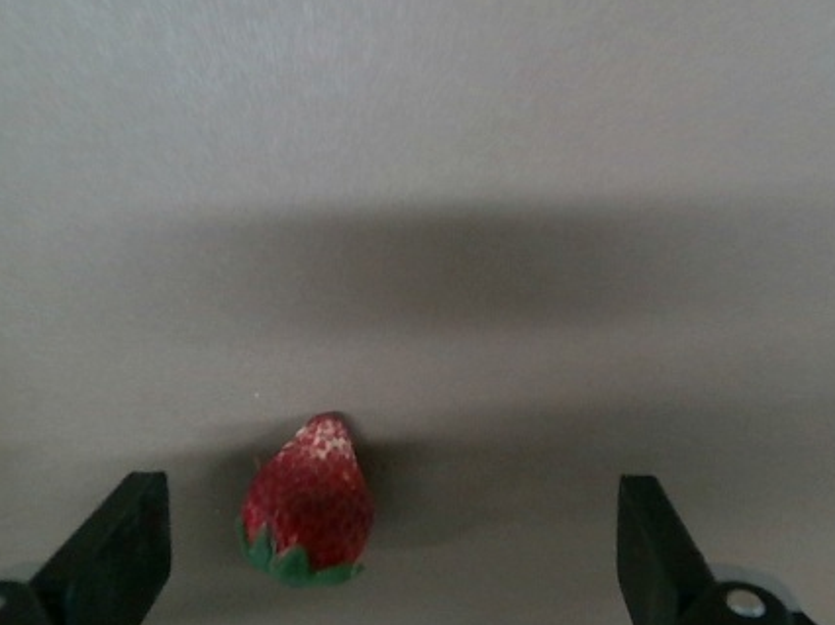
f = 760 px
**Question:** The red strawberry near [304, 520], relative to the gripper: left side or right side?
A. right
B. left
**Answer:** B

